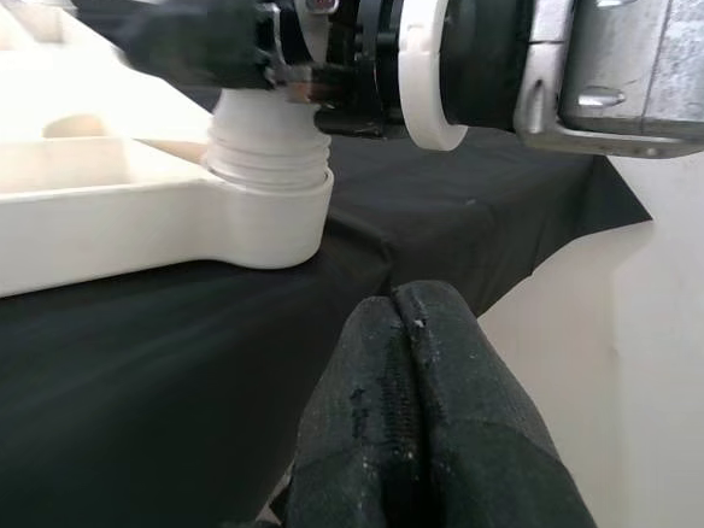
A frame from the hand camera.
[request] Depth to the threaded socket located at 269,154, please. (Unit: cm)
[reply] About 20.3 cm from the camera.
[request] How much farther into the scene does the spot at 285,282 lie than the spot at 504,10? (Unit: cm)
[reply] 10.1 cm, approximately.
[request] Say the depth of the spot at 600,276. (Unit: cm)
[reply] The depth is 57.1 cm.
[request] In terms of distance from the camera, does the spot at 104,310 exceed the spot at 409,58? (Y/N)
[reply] Y.
